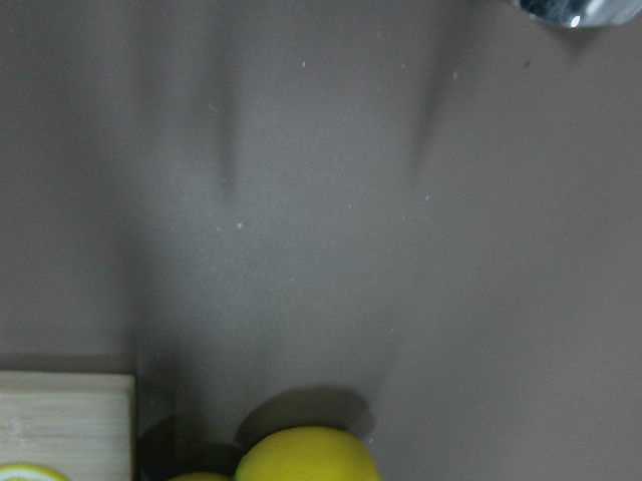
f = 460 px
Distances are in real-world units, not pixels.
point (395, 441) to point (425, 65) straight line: 25.8 cm
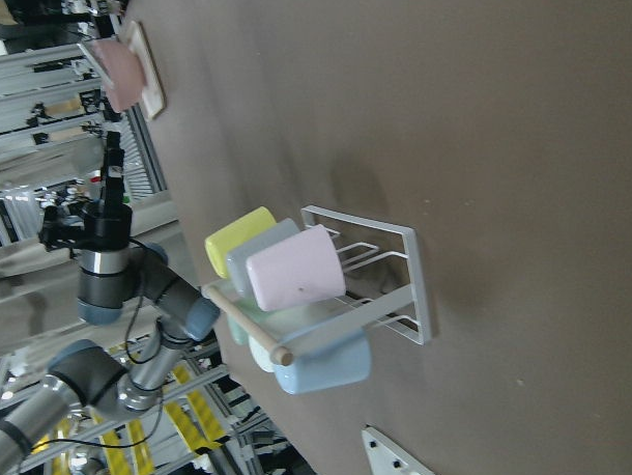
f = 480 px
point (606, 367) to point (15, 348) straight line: 221.2 cm
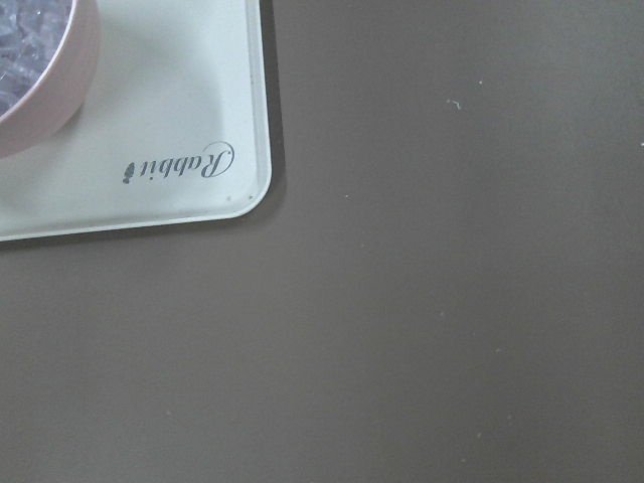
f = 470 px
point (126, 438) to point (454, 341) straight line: 24.6 cm
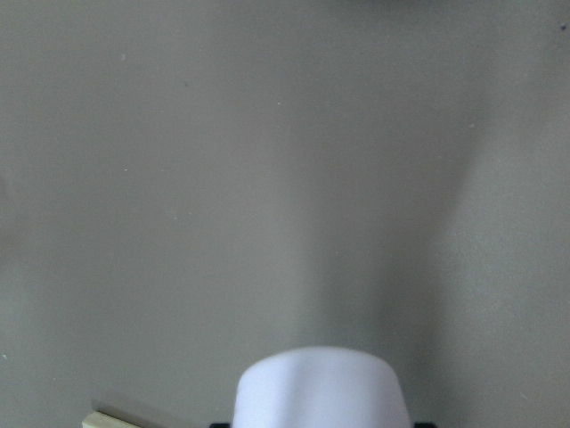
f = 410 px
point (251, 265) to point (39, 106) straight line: 20.7 cm
